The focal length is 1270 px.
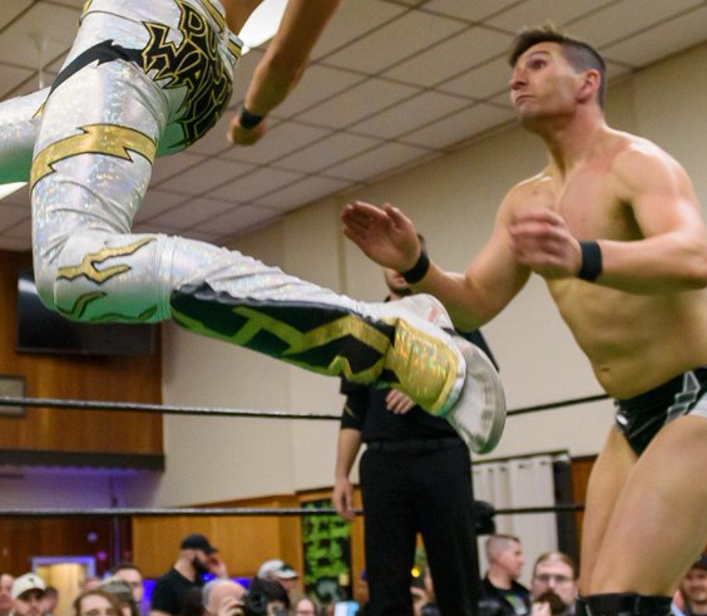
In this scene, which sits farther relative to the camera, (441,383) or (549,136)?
(549,136)

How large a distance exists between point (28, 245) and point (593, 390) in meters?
4.92

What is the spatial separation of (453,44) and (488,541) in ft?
8.57

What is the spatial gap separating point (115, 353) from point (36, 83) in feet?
12.7

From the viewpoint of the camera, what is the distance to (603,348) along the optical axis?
2.02 meters

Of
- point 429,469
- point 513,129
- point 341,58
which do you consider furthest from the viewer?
point 513,129

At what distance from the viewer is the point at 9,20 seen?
19.9 feet

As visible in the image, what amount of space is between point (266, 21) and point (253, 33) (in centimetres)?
19

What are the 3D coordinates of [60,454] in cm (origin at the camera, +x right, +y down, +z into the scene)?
(-224, 112, 974)

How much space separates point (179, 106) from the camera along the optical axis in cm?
147

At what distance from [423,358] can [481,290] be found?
89cm

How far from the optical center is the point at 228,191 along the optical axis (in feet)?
29.3

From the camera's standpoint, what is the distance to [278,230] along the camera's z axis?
32.3 ft

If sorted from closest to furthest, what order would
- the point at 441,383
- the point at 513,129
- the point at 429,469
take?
the point at 441,383 < the point at 429,469 < the point at 513,129

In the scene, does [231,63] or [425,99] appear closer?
[231,63]

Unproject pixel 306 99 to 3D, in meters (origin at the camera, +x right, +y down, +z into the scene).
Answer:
(-0.27, -1.21, 7.35)

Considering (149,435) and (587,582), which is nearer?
(587,582)

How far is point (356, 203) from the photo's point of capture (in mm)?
1851

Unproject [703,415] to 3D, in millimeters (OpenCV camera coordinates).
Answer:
(500, 152, 1876)

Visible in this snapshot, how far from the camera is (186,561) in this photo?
5903 millimetres

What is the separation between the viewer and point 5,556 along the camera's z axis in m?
10.3

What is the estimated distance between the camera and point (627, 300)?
198cm

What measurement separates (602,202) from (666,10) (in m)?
4.73
